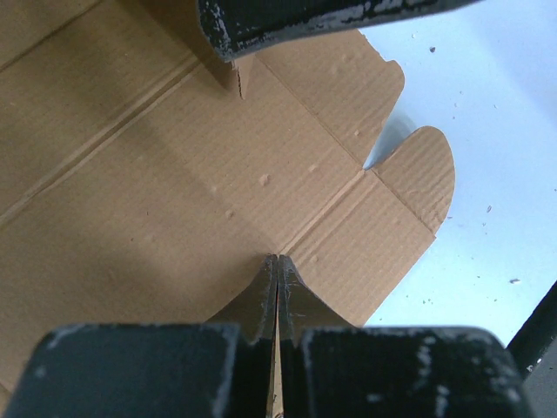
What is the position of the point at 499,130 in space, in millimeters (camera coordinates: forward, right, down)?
(188, 123, -49)

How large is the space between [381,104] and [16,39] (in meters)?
0.170

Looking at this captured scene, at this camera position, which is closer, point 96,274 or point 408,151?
point 96,274

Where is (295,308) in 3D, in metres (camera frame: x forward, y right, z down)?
(0.085, 0.004, 0.023)

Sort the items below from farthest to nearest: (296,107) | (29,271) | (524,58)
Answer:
(524,58) > (296,107) > (29,271)

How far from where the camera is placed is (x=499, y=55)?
193 mm

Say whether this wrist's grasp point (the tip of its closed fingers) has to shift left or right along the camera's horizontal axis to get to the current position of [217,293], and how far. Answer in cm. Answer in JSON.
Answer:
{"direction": "left", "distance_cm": 2.6}

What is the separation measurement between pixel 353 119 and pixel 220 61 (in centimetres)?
7.1

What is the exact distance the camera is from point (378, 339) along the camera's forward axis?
32mm

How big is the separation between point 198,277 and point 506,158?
176mm

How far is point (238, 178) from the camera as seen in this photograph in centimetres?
15.4

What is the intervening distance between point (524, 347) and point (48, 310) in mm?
228

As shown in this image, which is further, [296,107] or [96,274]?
[296,107]

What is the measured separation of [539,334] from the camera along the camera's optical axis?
18.0 centimetres

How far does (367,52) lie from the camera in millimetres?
175

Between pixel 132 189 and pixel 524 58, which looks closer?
pixel 132 189

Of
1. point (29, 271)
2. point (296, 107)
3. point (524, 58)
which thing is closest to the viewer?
point (29, 271)

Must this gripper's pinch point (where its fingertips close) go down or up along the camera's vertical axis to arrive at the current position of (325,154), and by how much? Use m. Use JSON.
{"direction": "up", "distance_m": 0.048}

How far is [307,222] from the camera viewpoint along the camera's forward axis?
15.9 centimetres

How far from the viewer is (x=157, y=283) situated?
144mm

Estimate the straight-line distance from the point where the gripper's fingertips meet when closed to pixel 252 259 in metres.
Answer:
0.012

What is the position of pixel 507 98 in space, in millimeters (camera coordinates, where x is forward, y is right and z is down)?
(191, 129, -68)

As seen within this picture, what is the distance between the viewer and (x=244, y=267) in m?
0.151

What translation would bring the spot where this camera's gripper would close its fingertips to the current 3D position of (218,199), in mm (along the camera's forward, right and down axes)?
(2, -26, -25)

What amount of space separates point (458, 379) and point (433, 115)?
0.179m

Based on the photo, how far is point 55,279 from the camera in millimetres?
137

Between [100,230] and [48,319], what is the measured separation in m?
0.040
